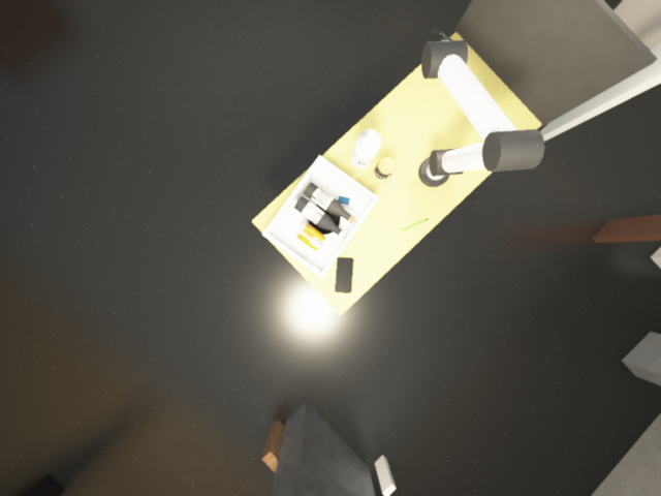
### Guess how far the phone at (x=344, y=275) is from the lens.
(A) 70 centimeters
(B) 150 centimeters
B

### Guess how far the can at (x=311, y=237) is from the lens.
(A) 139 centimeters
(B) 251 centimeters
A

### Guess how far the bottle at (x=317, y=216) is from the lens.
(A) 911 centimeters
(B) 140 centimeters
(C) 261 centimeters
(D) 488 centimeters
B

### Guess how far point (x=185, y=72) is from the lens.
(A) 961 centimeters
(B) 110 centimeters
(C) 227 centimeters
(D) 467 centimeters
C

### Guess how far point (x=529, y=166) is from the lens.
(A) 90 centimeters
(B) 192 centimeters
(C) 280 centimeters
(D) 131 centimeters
A

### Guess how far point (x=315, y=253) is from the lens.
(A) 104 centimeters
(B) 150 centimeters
B

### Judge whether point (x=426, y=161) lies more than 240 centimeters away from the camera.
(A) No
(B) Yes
A

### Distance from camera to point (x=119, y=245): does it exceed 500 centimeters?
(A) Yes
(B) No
B

